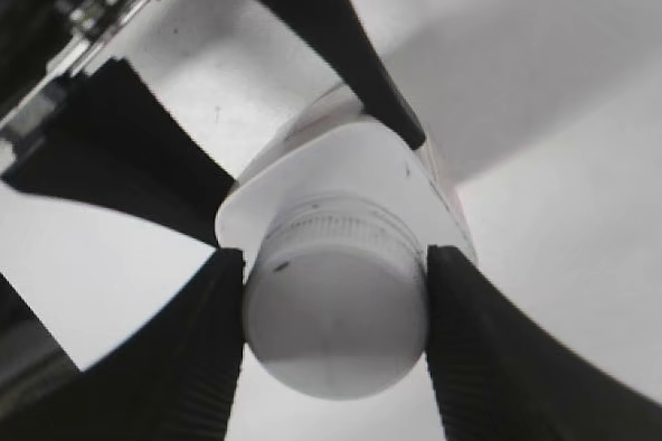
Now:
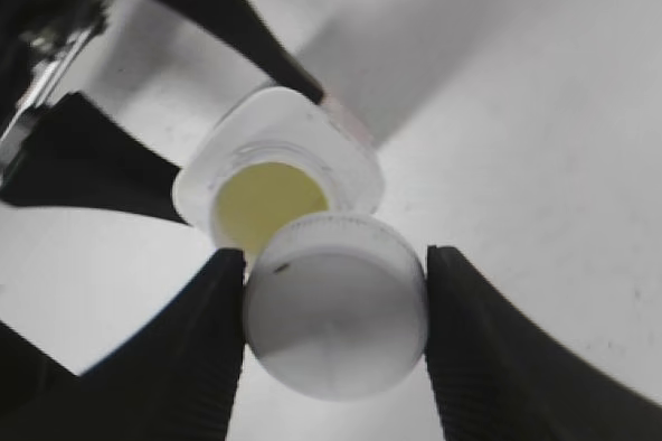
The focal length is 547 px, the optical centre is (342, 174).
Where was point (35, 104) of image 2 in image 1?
[73, 74]
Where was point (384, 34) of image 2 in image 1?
[490, 52]
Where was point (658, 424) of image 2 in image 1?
on the gripper
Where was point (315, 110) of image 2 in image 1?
[419, 155]
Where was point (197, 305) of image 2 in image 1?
on the gripper
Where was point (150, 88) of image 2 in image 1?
[206, 59]
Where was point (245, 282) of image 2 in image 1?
on the gripper
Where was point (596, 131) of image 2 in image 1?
out of view
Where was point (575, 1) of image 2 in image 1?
out of view
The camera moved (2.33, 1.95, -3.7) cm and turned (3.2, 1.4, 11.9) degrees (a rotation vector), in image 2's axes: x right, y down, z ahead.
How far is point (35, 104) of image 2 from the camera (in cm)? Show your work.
Same point in image 1: (73, 74)
Lens distortion: small
With the camera's turn undone = (73, 74) rotated by (-3.2, -1.4, -11.9) degrees = (46, 163)
Parallax in y = 163 - 104 = 59 px
Pixels from centre = 163 - 174 = -11 px
Depth = (focal length × move down - pixels from centre × move ahead) / parallax = (547 × 1.95 - (-11) × (-3.7)) / 59 = (1066.65 - 40.7) / 59 = 1025.95 / 59 = 17.4 cm
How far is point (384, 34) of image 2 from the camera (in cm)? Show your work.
Same point in image 1: (490, 52)
Lens distortion: small
With the camera's turn undone = (490, 52) rotated by (-3.2, -1.4, -11.9) degrees = (450, 58)
Parallax in x = 450 - 384 = 66 px
Pixels from centre = 450 - 342 = 108 px
Depth = (focal length × move right - pixels from centre × move ahead) / parallax = (547 × 2.33 - 108 × (-3.7)) / 66 = (1274.51 - (-399.6)) / 66 = 1674.11 / 66 = 25.4 cm
